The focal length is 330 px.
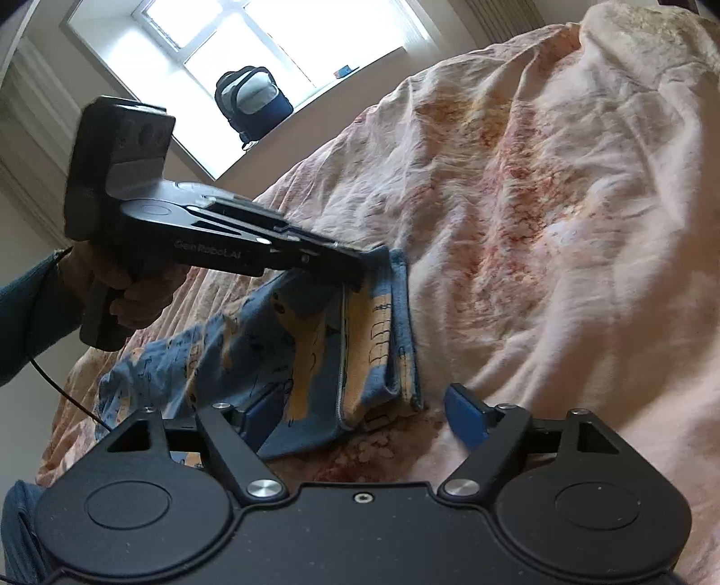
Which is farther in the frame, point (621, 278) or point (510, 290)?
point (510, 290)

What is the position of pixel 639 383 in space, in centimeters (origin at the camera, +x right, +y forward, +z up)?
(10.3, 9.4, -2.8)

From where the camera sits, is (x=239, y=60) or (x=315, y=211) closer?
(x=315, y=211)

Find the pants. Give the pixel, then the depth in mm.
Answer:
(360,356), 171 mm

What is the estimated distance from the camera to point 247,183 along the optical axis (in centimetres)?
164.2

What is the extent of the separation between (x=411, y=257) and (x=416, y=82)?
0.29 m

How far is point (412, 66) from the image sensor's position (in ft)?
3.95

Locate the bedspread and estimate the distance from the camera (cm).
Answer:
[563, 225], 15.2 cm

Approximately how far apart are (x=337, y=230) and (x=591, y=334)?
0.22 meters

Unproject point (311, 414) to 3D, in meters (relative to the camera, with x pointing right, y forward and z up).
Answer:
(-0.028, 0.168, -0.054)

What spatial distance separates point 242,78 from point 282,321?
1728 millimetres

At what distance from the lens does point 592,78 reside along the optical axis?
0.18 m

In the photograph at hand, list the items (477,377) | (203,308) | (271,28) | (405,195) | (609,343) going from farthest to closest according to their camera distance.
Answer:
(271,28), (203,308), (405,195), (477,377), (609,343)

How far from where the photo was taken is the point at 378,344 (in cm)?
16.8

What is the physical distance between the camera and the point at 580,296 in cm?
12.0

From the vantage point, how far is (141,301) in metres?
0.18

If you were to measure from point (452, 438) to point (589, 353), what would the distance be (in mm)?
63

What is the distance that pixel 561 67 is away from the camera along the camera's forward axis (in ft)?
0.78

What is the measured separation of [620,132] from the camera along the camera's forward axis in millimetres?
154
